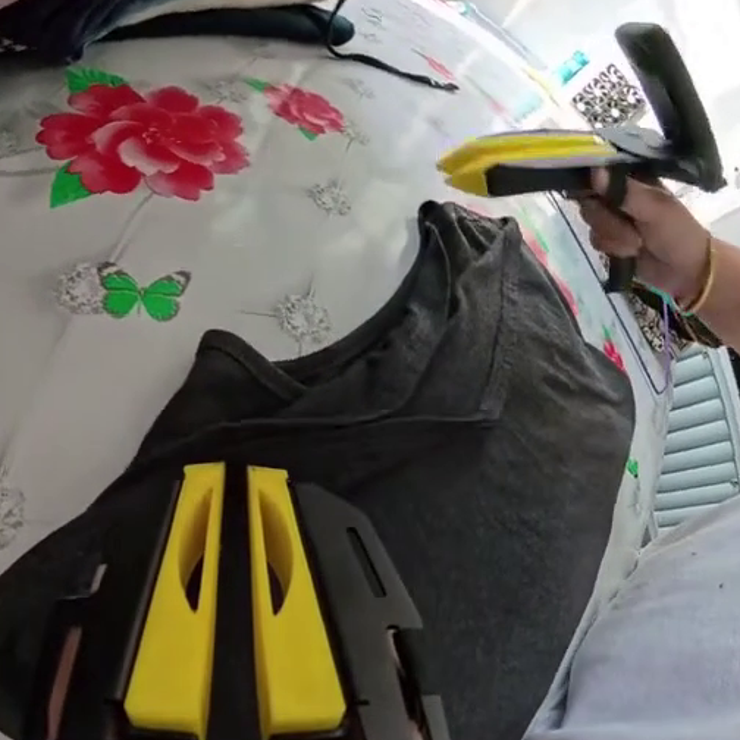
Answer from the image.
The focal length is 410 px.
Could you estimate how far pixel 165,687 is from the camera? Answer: 4.7 cm.
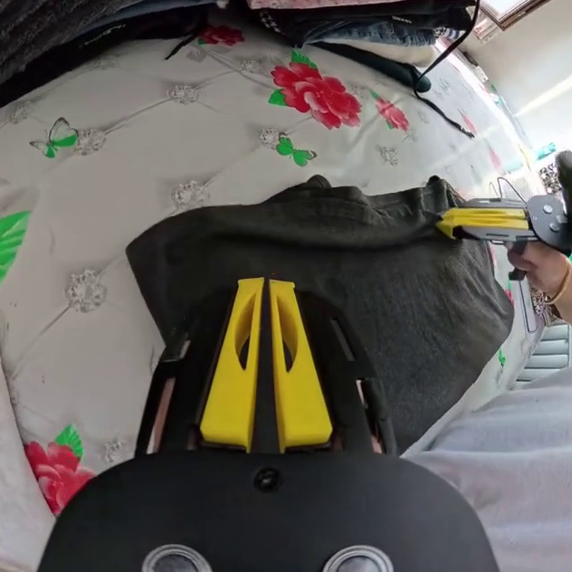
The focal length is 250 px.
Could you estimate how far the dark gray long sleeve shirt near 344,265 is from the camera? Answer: 27.4 cm.
